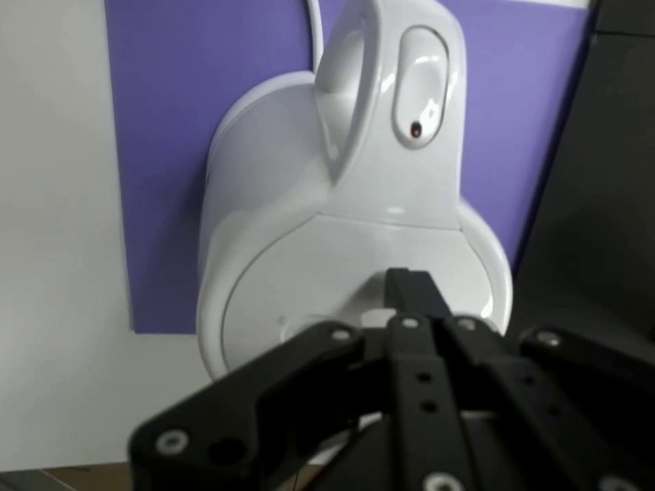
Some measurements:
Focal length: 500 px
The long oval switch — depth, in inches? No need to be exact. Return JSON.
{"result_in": 6}
